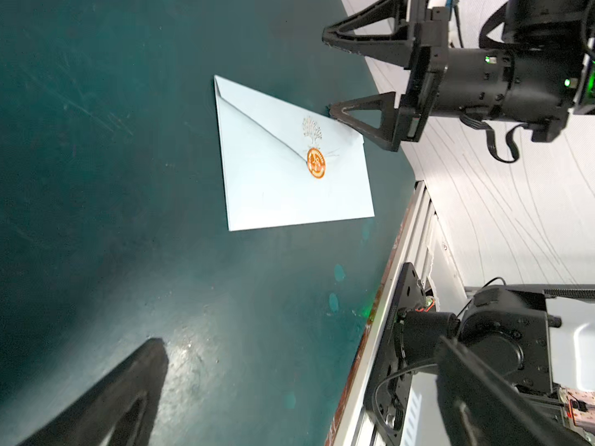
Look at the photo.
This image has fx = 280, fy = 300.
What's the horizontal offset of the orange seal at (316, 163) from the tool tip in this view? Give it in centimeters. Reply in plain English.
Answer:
1.4 cm right to line up with the orange seal at (316, 163).
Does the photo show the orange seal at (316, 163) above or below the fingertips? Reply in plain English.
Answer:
In the photo, the orange seal at (316, 163) is above the fingertips.
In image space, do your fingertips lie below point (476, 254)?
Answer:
Yes.
